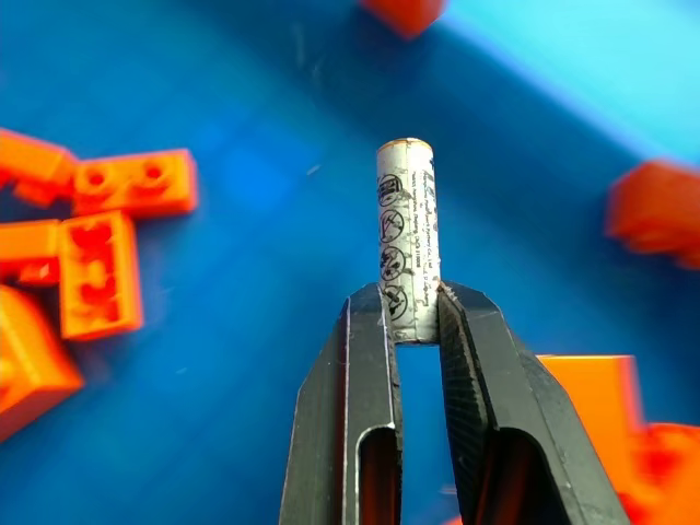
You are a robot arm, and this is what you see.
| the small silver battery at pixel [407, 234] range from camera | 100 millimetres. |
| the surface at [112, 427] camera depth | 117 millimetres. |
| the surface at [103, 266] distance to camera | 120 millimetres. |
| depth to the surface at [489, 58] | 156 millimetres. |
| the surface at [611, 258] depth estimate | 139 millimetres. |
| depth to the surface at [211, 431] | 117 millimetres. |
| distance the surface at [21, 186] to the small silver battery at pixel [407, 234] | 113 millimetres. |
